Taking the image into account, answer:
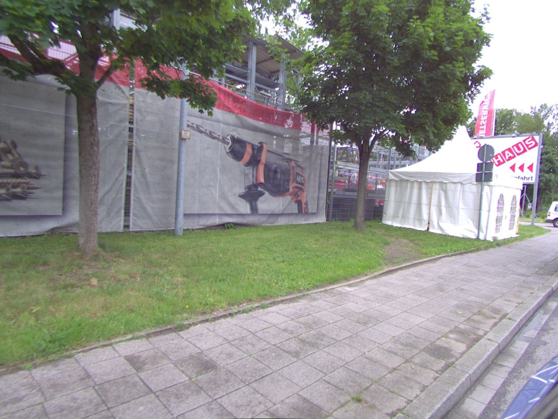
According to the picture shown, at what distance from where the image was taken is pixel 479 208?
41.8 ft

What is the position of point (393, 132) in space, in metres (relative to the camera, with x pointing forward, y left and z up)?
(9.42, -3.07, 1.98)

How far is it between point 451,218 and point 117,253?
39.4ft

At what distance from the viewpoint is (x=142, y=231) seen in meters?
8.44

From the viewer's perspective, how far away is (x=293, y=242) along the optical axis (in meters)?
8.41

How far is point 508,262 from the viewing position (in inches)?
340

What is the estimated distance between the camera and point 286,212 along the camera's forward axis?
1219 cm

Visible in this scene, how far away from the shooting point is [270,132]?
1132cm

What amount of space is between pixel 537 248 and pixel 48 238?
45.9 feet

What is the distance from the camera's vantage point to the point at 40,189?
6833mm

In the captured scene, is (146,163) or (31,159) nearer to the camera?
(31,159)

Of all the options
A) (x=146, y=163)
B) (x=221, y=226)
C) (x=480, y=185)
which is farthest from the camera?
(x=480, y=185)

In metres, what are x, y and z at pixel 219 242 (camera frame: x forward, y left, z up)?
(7.61, 1.31, -0.71)

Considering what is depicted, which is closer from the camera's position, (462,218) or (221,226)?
(221,226)

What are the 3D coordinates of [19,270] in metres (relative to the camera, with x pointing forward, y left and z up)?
(4.43, 3.42, -0.77)

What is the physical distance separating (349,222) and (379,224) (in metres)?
1.34

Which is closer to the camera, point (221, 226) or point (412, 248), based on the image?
point (412, 248)

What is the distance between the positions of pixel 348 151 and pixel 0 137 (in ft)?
41.4

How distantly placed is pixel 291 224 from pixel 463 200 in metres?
6.62

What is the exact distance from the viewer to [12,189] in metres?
6.49

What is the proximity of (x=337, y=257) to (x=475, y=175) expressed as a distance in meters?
8.39

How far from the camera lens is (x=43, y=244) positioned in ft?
20.0

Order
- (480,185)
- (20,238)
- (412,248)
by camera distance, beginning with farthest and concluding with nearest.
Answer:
(480,185), (412,248), (20,238)
